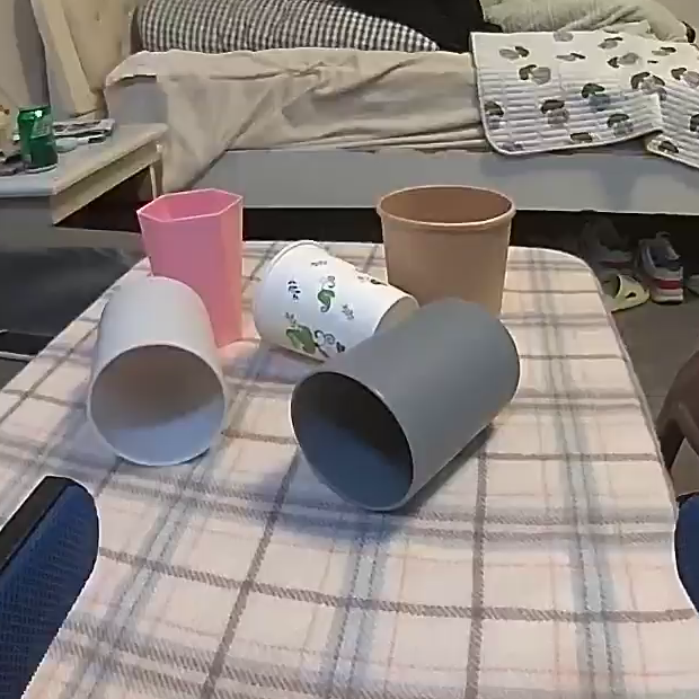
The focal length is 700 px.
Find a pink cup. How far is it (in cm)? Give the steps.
Position in the image: (192, 242)
Edges: (150, 270), (243, 269)
Apparent size = sqrt((243 - 150)^2 + (270 - 269)^2) = 93 px
Real size: about 6.0 cm
Distance from the camera = focal length * real size / apparent size = 700 * 6.0 / 93 = 45.2 cm
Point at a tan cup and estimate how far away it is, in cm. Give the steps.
Position in the image: (444, 239)
Edges: (383, 236), (508, 254)
Apparent size = sqrt((508 - 383)^2 + (254 - 236)^2) = 126 px
Real size: about 7.9 cm
Distance from the camera = focal length * real size / apparent size = 700 * 7.9 / 126 = 43.9 cm
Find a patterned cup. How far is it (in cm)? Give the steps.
Position in the image: (327, 300)
Edges: (296, 352), (346, 263)
Apparent size = sqrt((346 - 296)^2 + (352 - 263)^2) = 102 px
Real size: about 6.1 cm
Distance from the camera = focal length * real size / apparent size = 700 * 6.1 / 102 = 41.9 cm
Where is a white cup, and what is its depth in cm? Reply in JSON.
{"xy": [156, 372], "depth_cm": 35.9}
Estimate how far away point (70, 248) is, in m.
0.847
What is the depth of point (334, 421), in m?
0.334
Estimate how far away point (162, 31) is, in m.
1.664
